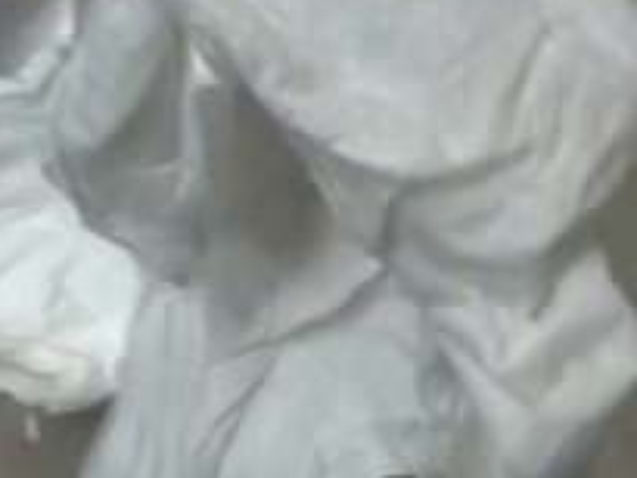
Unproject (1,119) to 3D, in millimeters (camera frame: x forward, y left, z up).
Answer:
(265, 77, 30)

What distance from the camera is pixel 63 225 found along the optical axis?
25.7 cm

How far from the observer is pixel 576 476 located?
0.080 meters

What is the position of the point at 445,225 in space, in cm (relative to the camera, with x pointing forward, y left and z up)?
(8.2, -1.0, 0.1)

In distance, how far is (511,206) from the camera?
0.081 metres

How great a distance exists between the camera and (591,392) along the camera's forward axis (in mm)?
80

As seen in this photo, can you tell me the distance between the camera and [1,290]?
0.851 ft

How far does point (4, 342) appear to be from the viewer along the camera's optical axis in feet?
0.849

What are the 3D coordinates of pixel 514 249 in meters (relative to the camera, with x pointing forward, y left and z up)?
(0.080, -0.016, -0.001)

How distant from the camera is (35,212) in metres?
0.259

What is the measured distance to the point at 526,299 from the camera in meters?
0.082

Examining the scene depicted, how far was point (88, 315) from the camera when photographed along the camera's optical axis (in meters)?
0.254
